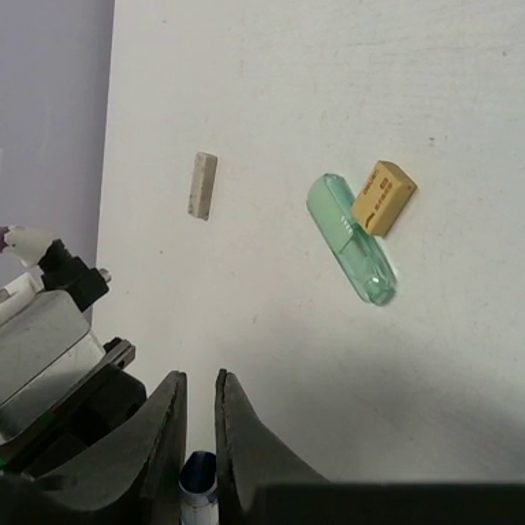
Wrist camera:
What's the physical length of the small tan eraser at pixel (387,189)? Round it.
3 cm
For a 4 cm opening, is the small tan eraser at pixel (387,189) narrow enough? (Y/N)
Y
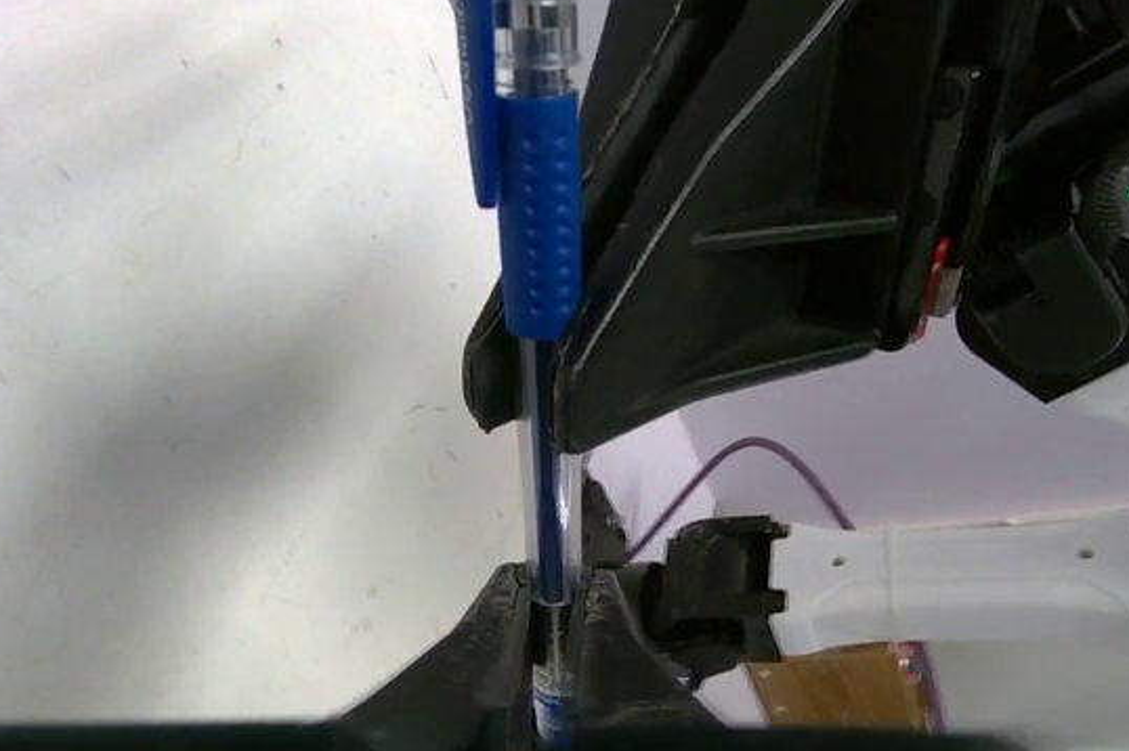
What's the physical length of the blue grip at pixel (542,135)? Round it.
3 cm
